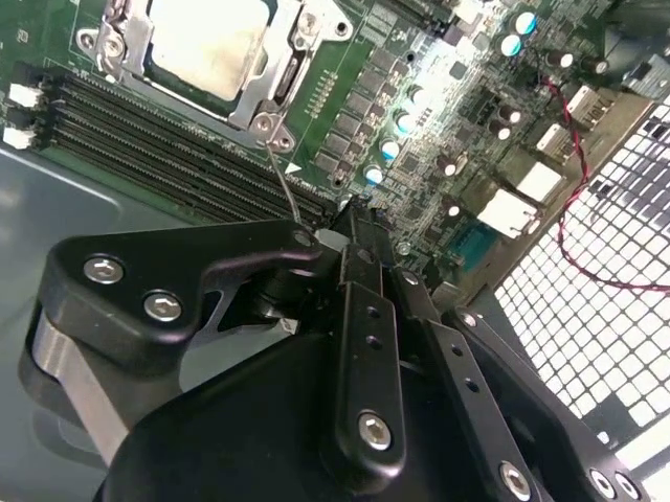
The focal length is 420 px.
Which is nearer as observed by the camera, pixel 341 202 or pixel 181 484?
pixel 181 484

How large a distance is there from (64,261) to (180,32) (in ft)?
0.449

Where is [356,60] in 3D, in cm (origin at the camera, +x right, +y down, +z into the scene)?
(1.0, -8.2, 18.0)

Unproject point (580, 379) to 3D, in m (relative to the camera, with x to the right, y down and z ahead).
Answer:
(0.082, 0.043, 0.137)

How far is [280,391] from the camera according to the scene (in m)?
0.070

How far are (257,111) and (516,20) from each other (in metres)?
0.116

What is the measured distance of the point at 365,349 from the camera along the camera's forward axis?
7.9 centimetres

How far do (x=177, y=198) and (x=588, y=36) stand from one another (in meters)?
0.203

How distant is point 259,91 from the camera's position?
18.1 cm

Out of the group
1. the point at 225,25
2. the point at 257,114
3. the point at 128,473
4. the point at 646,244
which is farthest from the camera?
the point at 257,114

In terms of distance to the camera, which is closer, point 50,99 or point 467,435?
point 467,435

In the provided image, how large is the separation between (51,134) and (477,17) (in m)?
0.193

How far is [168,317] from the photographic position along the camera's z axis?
68 mm

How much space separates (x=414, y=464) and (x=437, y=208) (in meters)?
0.164

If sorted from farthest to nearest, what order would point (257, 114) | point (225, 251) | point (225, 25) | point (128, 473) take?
point (257, 114) > point (225, 25) > point (225, 251) > point (128, 473)

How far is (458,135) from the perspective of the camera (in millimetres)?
196

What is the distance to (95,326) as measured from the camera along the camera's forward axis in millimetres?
66

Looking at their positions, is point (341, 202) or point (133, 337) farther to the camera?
point (341, 202)

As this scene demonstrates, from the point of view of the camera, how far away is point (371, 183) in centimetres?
20.1

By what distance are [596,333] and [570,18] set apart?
13.0 centimetres

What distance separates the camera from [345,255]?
0.116 metres

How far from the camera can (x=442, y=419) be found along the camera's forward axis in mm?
77

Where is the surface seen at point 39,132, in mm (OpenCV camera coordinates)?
(-132, -53, 185)
